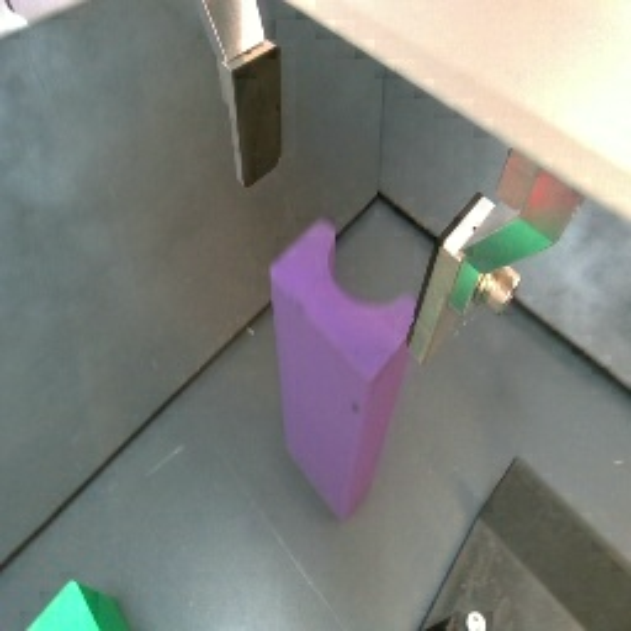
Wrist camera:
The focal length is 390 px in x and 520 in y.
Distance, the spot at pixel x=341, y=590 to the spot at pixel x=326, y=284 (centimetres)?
16.5

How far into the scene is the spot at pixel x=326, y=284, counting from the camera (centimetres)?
16.6

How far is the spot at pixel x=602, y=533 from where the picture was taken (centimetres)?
26.2

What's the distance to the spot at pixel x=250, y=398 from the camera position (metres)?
0.309

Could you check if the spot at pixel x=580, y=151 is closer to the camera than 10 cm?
yes

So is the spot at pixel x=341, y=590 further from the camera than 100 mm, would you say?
yes

